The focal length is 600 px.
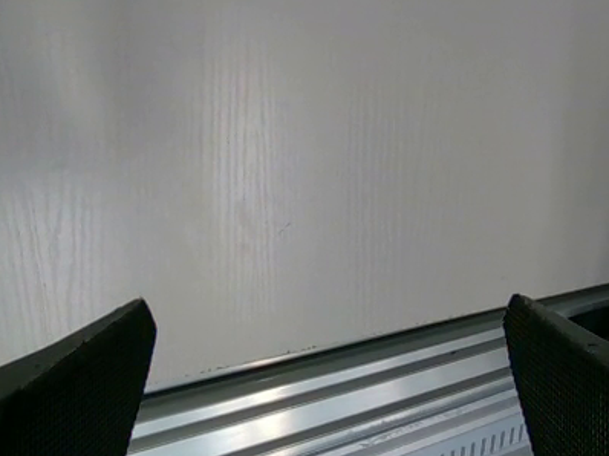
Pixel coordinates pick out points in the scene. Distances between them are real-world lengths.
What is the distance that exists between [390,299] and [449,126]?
12.4 centimetres

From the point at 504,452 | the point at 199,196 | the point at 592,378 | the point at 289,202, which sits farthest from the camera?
the point at 504,452

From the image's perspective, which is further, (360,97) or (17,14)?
(360,97)

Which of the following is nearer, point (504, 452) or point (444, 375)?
point (444, 375)

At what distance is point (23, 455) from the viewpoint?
0.09 m

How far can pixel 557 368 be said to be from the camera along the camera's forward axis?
11.0cm

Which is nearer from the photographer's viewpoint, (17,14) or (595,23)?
(17,14)

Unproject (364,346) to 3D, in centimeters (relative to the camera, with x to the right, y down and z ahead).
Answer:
(4.3, 8.3, 41.7)

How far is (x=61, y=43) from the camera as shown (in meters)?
0.28

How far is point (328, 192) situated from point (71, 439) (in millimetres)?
274

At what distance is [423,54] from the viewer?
0.37 m

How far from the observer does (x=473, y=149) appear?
1.353 feet

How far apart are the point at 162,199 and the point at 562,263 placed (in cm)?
34.1

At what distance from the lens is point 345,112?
1.174 feet

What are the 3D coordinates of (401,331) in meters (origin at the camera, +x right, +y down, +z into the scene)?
(0.070, 0.075, 0.429)

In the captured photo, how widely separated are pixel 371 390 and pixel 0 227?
0.867 feet

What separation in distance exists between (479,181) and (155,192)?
0.23 m

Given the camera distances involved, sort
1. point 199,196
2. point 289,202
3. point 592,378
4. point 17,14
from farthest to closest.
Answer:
1. point 289,202
2. point 199,196
3. point 17,14
4. point 592,378

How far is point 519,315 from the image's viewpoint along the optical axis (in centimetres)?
13.4

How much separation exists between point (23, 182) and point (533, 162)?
34.3 centimetres

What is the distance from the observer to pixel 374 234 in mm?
392

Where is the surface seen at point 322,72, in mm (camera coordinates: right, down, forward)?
(10, -89, 344)

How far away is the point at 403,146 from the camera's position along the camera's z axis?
0.38 meters
